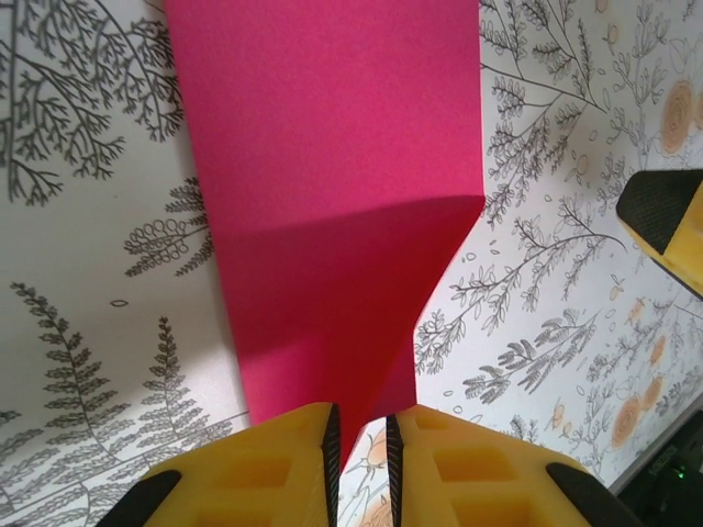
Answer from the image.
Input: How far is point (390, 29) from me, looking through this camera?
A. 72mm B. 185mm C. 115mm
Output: C
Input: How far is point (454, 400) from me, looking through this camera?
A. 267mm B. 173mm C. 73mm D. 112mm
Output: B
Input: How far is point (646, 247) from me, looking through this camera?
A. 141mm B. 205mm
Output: A
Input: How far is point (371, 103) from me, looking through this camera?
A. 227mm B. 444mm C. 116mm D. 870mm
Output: C
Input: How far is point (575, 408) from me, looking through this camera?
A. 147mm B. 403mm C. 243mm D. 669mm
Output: C
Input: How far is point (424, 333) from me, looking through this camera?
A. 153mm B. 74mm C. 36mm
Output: A
